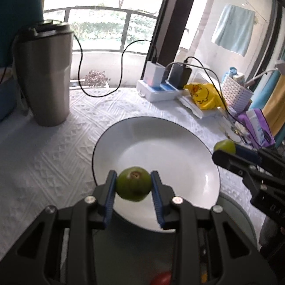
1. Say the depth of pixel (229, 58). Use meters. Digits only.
1.153
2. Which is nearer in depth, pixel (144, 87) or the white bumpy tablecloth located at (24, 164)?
white bumpy tablecloth located at (24, 164)
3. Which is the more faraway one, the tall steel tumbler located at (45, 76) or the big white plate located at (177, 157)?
big white plate
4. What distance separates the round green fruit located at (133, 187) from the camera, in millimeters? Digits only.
95
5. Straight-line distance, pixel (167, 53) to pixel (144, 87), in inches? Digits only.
6.2
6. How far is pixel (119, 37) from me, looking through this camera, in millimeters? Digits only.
1383
